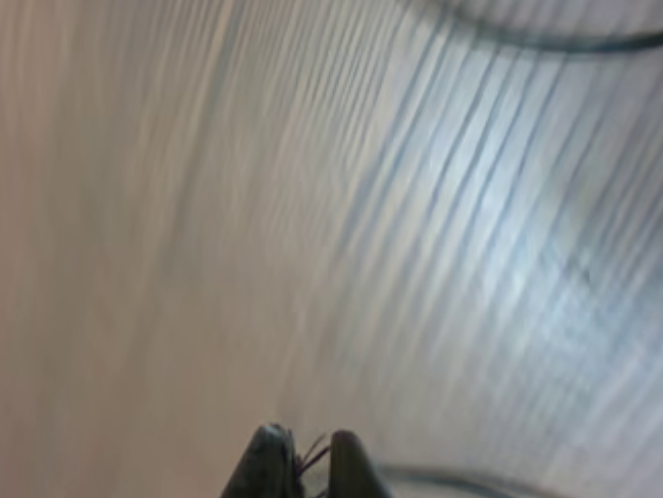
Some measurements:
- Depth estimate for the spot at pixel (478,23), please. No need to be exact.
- Roughly 25 centimetres.
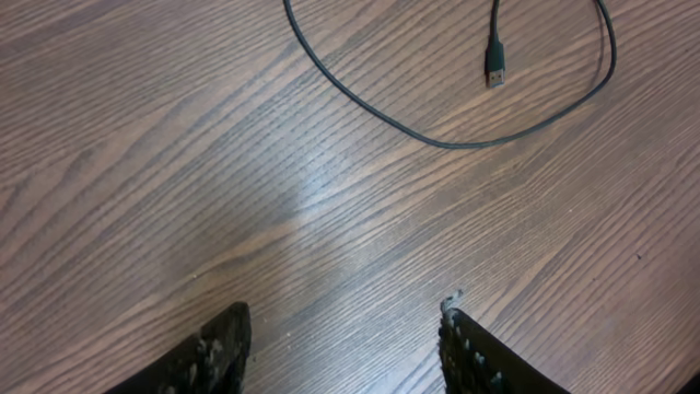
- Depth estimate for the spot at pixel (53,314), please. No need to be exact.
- Roughly 26 centimetres.
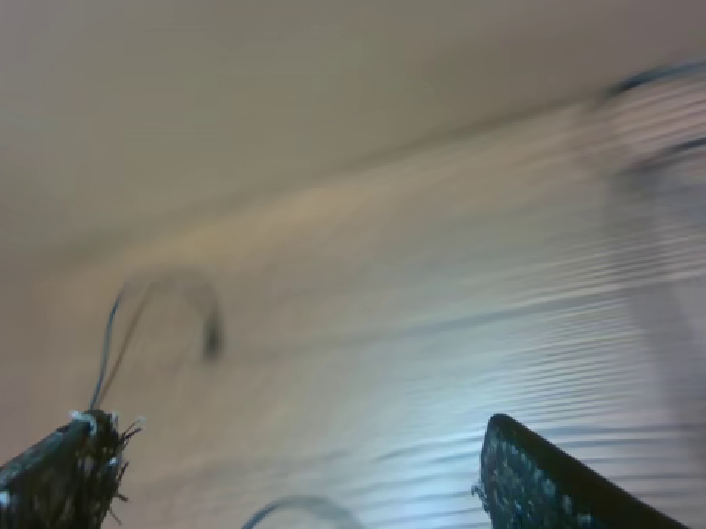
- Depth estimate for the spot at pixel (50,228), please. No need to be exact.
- Roughly 48 centimetres.
